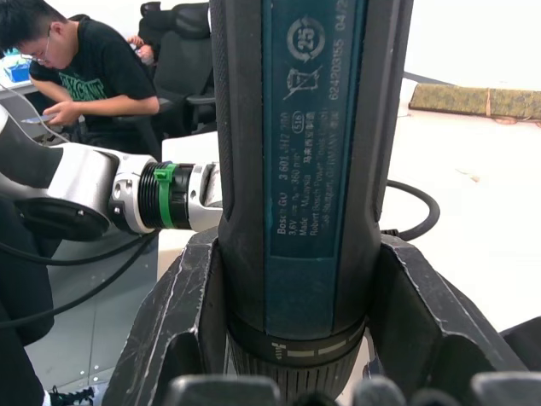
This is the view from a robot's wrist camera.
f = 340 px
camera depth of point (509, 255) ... 11.8 in
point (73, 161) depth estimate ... 10.1 in
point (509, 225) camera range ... 13.1 in
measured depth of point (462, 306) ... 2.4 in
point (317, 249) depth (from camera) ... 2.6 in
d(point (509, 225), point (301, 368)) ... 13.6 in
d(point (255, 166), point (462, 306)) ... 1.8 in
